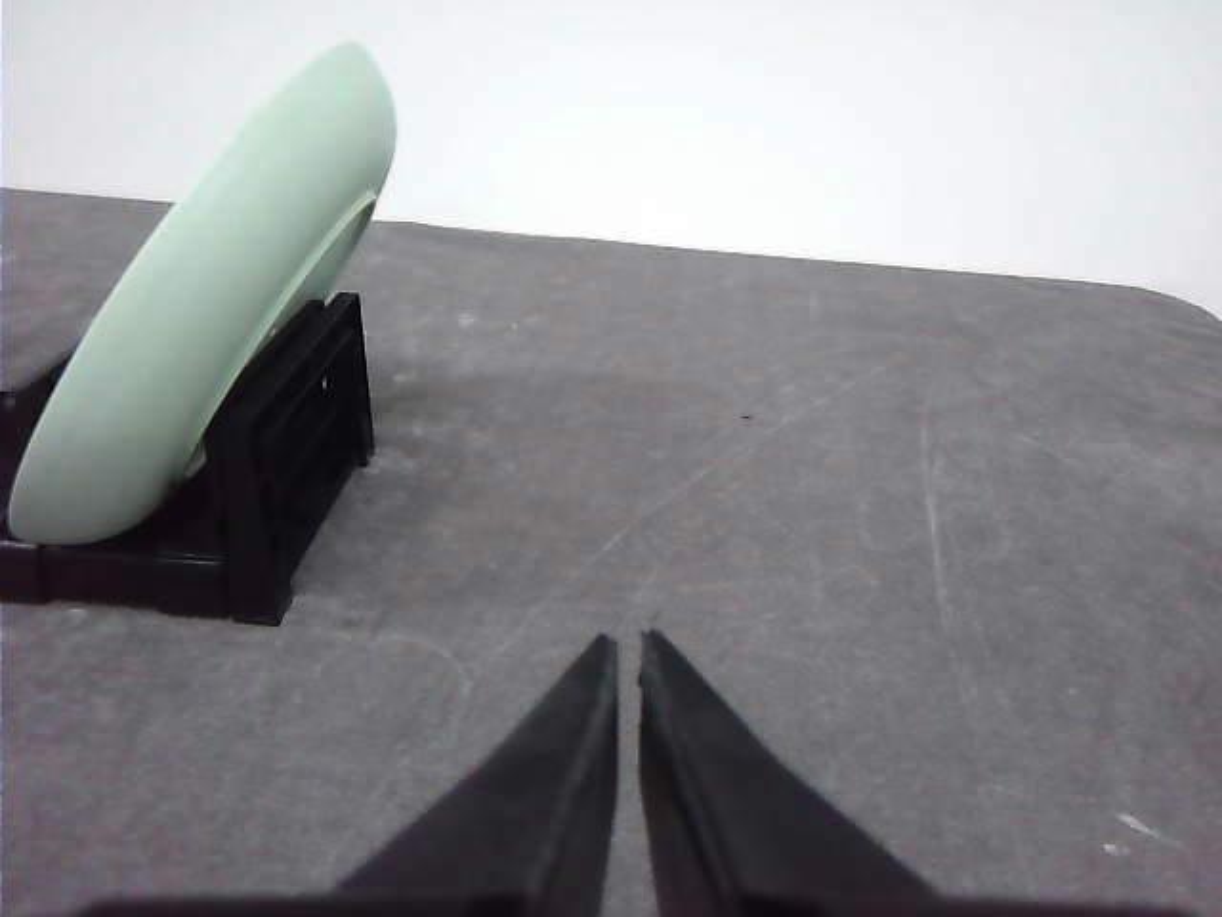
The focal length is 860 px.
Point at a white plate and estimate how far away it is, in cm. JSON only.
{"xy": [256, 243], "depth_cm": 22.7}
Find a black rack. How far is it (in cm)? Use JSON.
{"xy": [222, 545], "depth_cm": 28.5}
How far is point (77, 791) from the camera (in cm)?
23.6
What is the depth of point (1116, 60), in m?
0.621
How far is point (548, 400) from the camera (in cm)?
45.6
